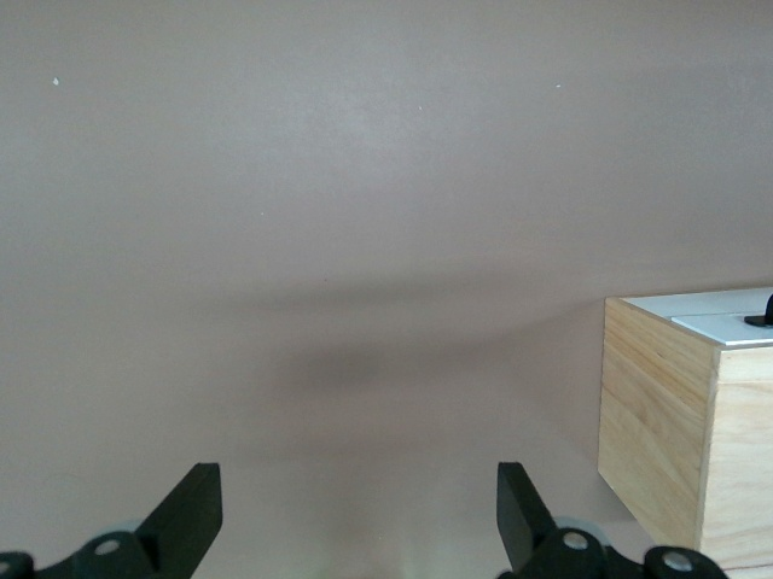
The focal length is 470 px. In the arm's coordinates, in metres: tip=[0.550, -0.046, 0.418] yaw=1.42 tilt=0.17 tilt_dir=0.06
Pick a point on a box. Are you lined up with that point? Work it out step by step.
Box: pixel (685, 434)
Going straight down, the gripper lands at: (369, 258)
Offset right in the image ≈ 0.310 m
Offset up in the image ≈ -0.155 m
Image right, in the arm's axes = (cos(yaw), sin(yaw)) = (cos(1.42), sin(1.42)) = (0.150, 0.989)
Image up, in the arm's axes = (-sin(yaw), cos(yaw)) = (-0.989, 0.150)
Move = offset right × image right + offset up × image up = 0.310 × (0.150, 0.989) + (-0.155) × (-0.989, 0.150) = (0.200, 0.283) m
Goal = tip + move = (0.550, -0.046) + (0.200, 0.283) = (0.750, 0.237) m
Distance to move = √(0.200² + 0.283²) = 0.347 m
Lined up (within 0.02 m)? 0.347 ≥ 0.02, so no
